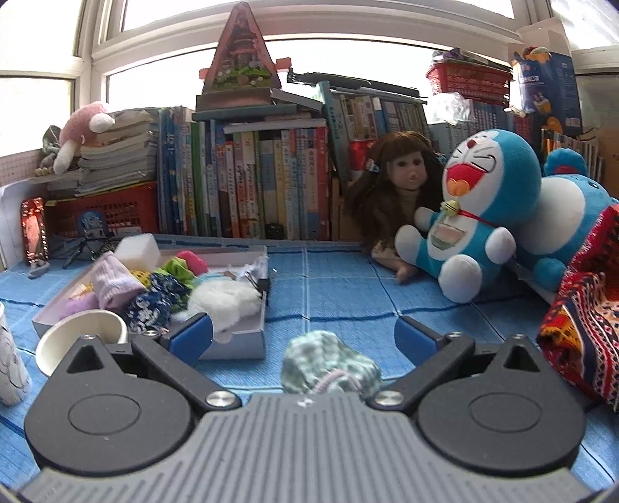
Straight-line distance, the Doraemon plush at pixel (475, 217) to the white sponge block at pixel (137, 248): 18.5 inches.
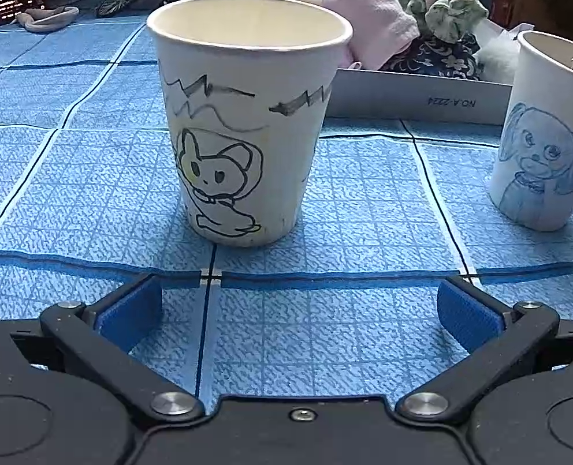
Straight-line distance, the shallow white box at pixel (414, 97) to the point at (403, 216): 4.0 inches.
